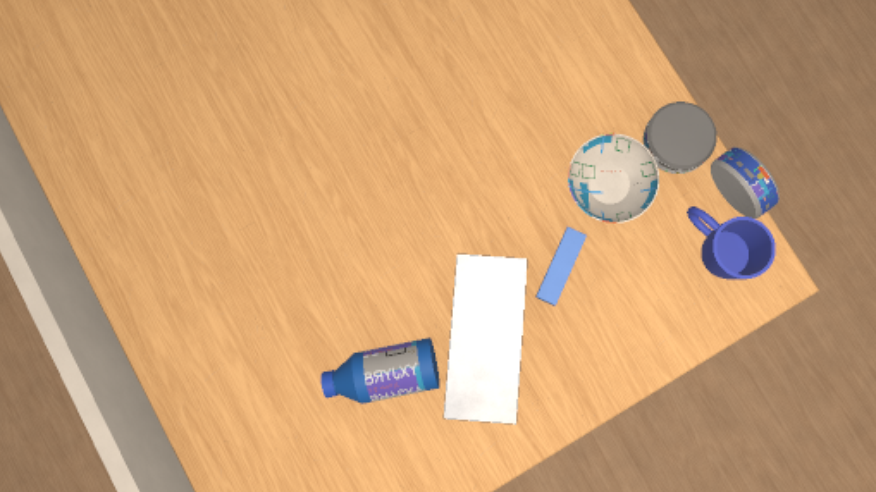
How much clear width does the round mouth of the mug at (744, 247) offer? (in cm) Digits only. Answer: 6.3
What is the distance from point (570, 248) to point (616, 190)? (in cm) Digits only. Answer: 9.8
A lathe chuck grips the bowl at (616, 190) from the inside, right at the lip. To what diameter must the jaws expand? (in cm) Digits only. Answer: 10.6
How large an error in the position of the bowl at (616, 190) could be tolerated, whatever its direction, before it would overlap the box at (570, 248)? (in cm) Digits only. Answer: 2.3
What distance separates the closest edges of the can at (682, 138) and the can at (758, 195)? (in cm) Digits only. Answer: 0.7
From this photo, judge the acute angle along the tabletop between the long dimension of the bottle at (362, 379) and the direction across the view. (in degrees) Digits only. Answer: 11
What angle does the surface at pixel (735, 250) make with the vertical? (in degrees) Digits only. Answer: 89
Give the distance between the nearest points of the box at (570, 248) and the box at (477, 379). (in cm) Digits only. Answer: 1.5
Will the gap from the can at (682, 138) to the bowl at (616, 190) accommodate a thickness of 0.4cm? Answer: Yes
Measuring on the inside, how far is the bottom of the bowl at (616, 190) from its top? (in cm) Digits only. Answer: 3.8
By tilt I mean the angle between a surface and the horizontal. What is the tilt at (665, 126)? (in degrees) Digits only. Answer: 0
